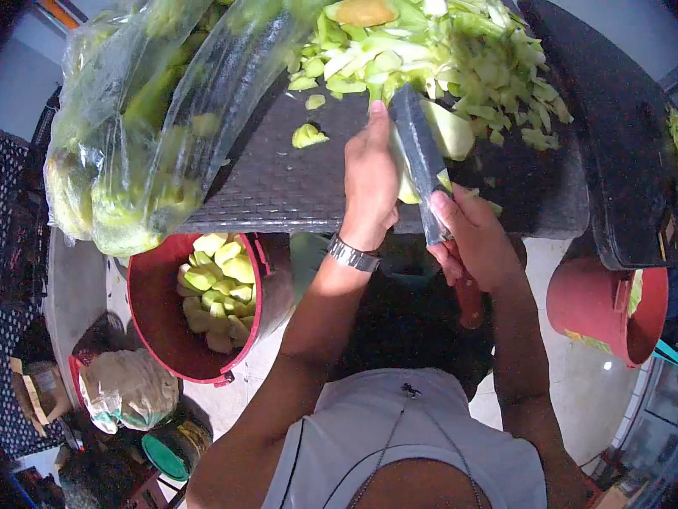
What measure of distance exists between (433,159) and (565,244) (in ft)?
3.959

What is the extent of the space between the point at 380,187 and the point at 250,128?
241 millimetres

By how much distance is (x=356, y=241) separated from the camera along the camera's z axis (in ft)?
0.863

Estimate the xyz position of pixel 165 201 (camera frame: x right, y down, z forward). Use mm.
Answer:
(-201, -60, 250)

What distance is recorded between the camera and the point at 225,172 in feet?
1.140

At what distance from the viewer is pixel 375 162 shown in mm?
229

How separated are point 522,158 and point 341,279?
318 mm

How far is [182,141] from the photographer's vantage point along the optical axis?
237 mm

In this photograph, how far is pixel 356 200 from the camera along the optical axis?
0.822 feet

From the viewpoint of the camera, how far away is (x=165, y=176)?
0.774ft

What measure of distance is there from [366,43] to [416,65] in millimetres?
79

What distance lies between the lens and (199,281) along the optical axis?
72.3 centimetres

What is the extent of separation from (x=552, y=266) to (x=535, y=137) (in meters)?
0.967

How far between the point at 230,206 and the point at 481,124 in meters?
0.379

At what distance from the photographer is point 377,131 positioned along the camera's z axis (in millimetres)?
229

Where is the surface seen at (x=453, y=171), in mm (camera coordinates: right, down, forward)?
(148, -108, 307)

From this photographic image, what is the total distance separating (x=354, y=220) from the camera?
0.257 metres

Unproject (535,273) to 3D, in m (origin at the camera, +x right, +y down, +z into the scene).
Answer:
(0.901, 0.089, 0.953)
